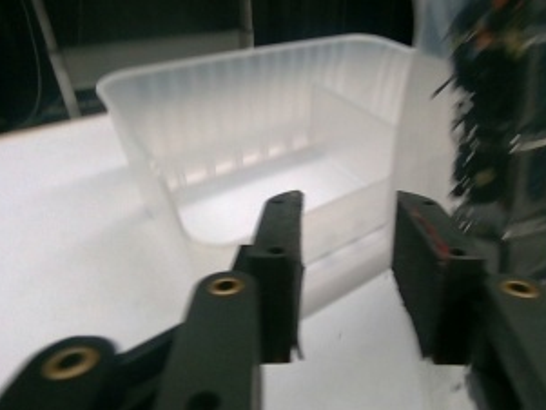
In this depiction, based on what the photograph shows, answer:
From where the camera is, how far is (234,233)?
10.71 inches

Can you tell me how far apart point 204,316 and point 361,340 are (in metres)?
0.16

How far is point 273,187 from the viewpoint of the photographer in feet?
1.03

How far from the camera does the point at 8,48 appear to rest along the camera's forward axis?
156.0 cm

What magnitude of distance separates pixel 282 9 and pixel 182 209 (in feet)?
5.45

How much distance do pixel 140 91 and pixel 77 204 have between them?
3.82 inches

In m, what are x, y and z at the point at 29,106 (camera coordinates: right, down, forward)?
(-0.986, -0.404, 1.685)

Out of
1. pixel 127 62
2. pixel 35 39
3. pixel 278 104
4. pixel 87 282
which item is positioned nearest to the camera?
pixel 87 282

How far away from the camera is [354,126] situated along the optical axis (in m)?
0.30

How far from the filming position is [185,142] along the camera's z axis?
30.2 cm

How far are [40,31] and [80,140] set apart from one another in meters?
1.30

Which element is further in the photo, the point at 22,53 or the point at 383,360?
the point at 22,53

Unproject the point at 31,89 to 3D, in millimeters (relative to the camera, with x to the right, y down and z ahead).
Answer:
(-960, -462, 1652)

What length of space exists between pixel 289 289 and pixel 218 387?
0.101ft

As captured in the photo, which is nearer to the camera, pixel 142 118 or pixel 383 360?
pixel 383 360

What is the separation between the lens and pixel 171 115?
28.5cm

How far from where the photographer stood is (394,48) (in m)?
0.31

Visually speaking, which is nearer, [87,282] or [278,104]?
[87,282]

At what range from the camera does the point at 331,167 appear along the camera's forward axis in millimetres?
335

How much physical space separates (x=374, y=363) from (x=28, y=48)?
1.73 metres

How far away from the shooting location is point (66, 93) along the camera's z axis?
149.4 centimetres

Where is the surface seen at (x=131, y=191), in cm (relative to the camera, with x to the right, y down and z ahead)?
(-10.7, -1.0, 31.0)

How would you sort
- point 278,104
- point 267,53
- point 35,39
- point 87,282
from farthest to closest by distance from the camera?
1. point 35,39
2. point 278,104
3. point 267,53
4. point 87,282
